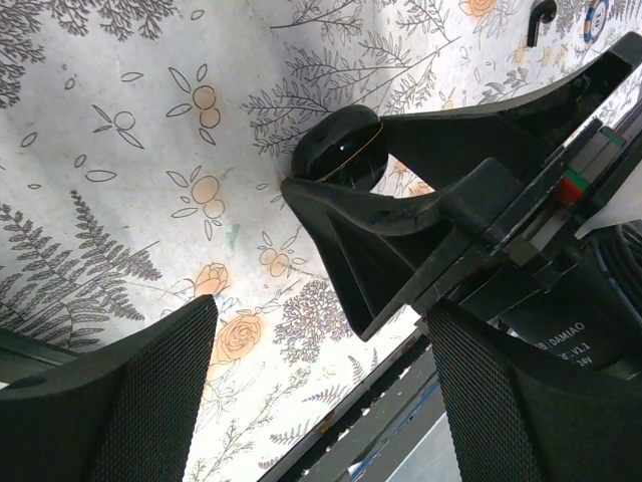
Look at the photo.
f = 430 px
From the viewpoint of this photo, the spot at pixel (333, 426) is 0.32 metres away.
The depth of the spot at pixel (420, 359) is 0.38 metres.
Depth-wise, of the spot at pixel (245, 463) and the spot at pixel (543, 131), the nearer is the spot at pixel (543, 131).
Judging by eye, the spot at pixel (617, 318) is 0.12 metres from the camera.
The depth of the spot at pixel (350, 262) is 0.17 metres.
As the crow flies, the spot at pixel (245, 463) to the spot at pixel (543, 131) is 0.24 metres.
